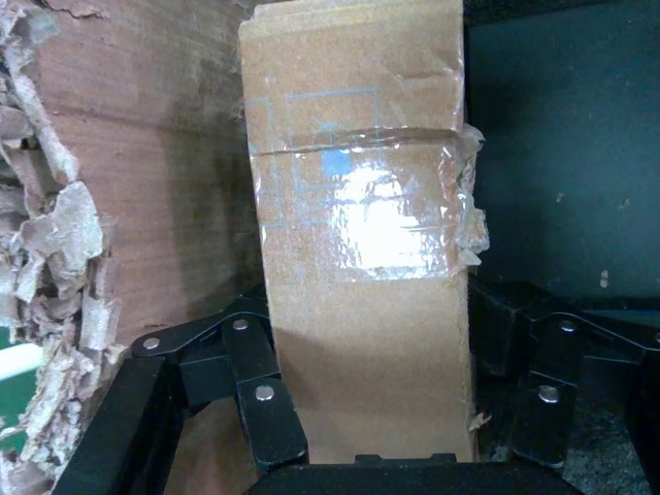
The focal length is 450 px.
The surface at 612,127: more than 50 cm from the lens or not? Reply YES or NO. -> NO
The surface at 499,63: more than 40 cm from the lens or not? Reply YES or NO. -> NO
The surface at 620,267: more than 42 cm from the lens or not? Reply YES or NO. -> NO
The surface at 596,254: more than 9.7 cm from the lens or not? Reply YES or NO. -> YES
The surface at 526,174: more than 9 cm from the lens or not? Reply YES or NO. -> YES
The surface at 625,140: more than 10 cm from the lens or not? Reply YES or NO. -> YES
